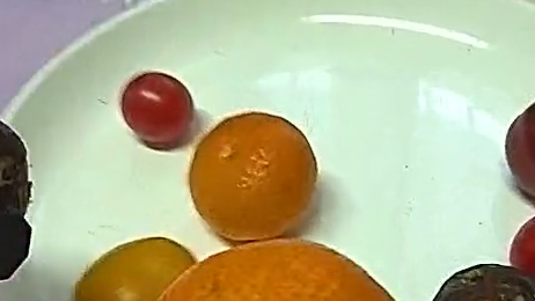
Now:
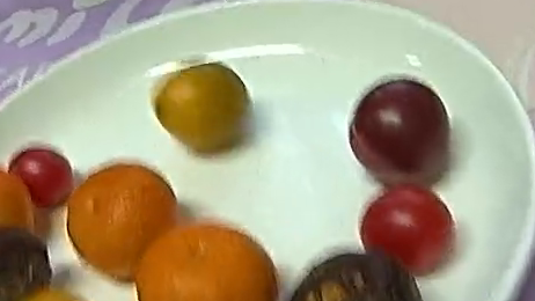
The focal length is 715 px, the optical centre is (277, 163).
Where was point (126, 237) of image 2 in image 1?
[261, 197]
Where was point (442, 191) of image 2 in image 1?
out of view
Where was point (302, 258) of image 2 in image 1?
[444, 262]
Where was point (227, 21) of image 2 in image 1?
out of view
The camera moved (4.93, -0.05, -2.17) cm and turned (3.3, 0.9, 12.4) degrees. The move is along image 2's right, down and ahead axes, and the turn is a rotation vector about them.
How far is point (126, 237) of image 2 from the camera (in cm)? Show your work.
Match in image 1: (261, 197)
Lens distortion: small
With the camera's turn undone = (261, 197) rotated by (-3.3, -0.9, -12.4) degrees = (262, 242)
Disparity in x = 262 - 126 = 136 px
Pixels from centre = 262 - 277 = -15 px
Depth = (focal length · move right - pixels from centre · move ahead) / disparity = (715 · 4.93 - (-15) · (-2.17)) / 136 = (3524.95 - 32.55) / 136 = 3492.4 / 136 = 25.7 cm
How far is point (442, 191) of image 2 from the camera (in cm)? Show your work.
Match in image 1: out of view, so can't triangulate
Depth ≈ 26.2 cm
